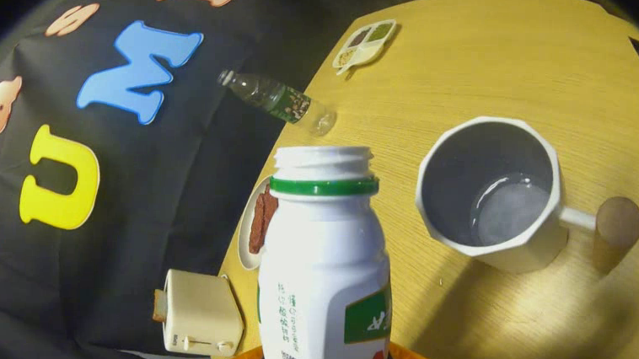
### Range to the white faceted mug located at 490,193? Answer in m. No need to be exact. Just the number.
0.18

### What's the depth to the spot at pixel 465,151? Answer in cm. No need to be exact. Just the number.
16

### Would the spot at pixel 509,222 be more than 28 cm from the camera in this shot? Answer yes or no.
No

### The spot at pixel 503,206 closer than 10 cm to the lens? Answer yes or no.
No

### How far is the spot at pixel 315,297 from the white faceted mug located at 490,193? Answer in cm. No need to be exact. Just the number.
17

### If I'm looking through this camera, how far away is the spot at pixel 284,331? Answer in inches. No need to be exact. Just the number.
3

